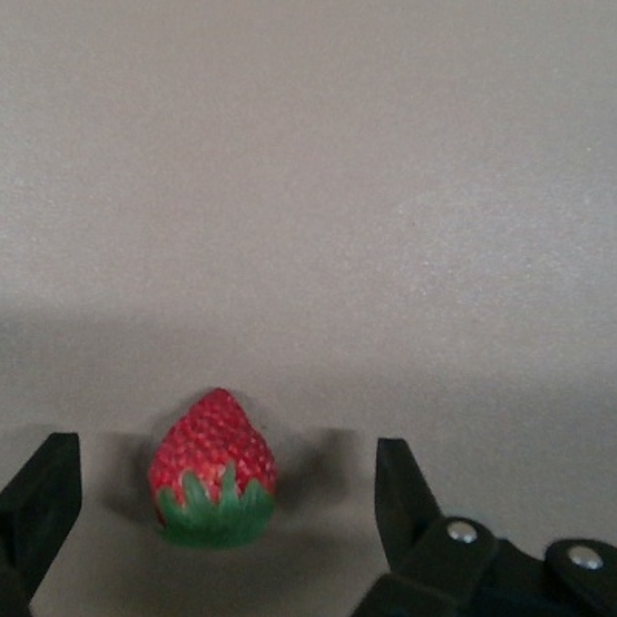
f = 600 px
[request] What 3D move, in the hand's own frame, puts the fingertips on the strawberry in centimetres? Roughly is fine. Answer in JSON. Positive means right and up and forward.
[reply] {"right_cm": 0, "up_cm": 1, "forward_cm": -2}
